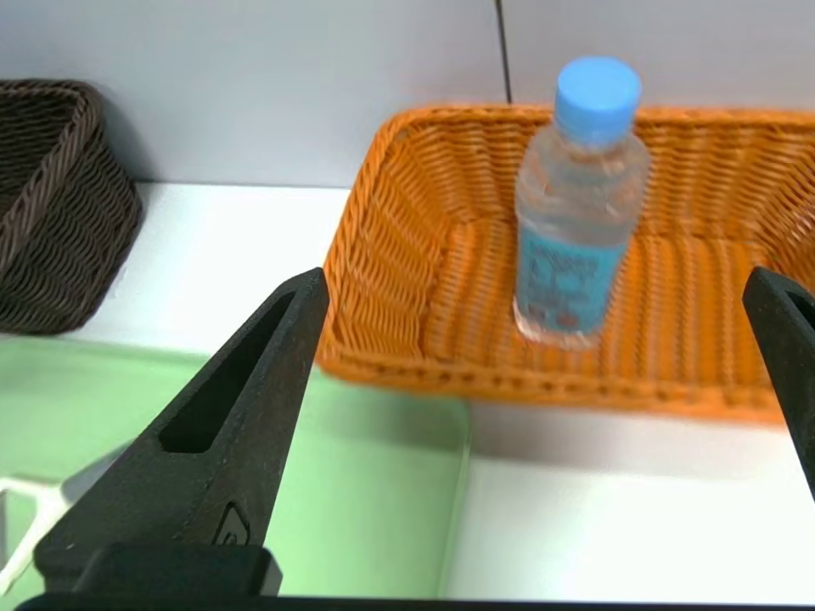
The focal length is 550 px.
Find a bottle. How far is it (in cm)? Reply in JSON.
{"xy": [581, 176], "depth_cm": 23.3}
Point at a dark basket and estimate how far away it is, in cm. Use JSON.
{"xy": [38, 200], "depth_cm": 34.8}
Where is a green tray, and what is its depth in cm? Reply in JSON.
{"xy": [50, 400], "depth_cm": 38.7}
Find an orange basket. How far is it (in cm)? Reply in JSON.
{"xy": [767, 196], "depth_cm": 35.1}
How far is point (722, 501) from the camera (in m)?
0.30
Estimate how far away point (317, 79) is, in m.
0.37
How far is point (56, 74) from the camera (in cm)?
40.6
